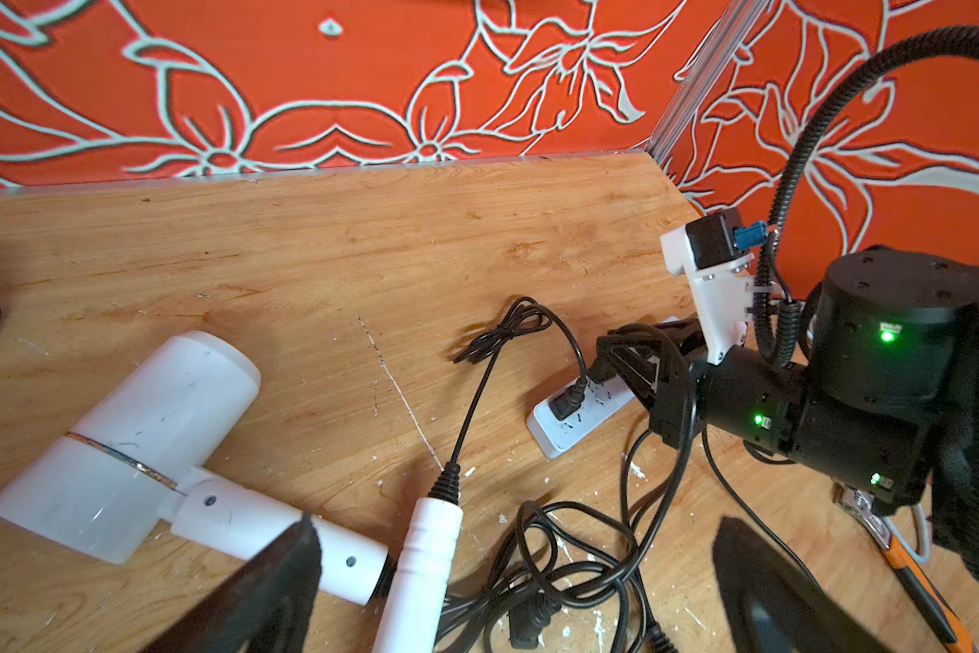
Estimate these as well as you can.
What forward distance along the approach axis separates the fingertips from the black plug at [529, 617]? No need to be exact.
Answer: 4 in
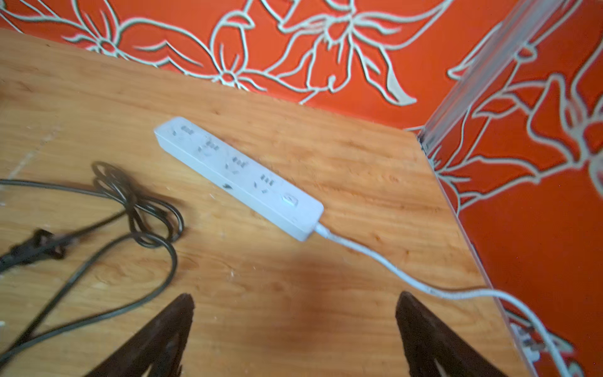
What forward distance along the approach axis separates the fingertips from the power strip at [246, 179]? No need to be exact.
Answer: 7 in
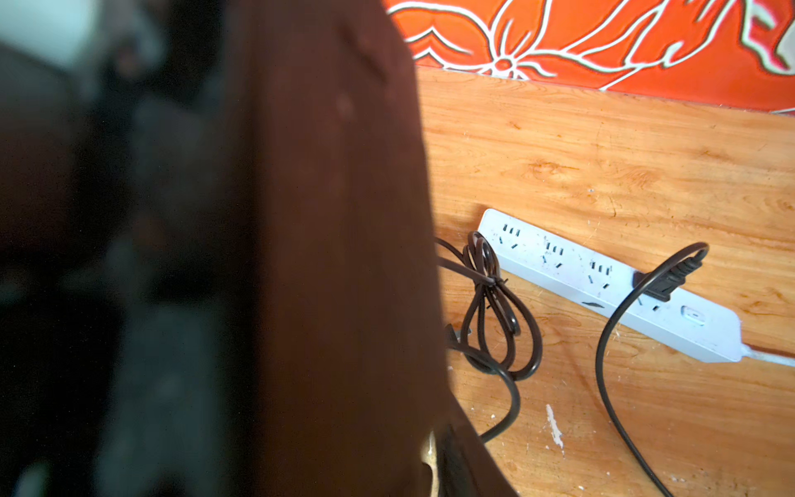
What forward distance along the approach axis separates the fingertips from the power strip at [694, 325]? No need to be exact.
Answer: 5 in
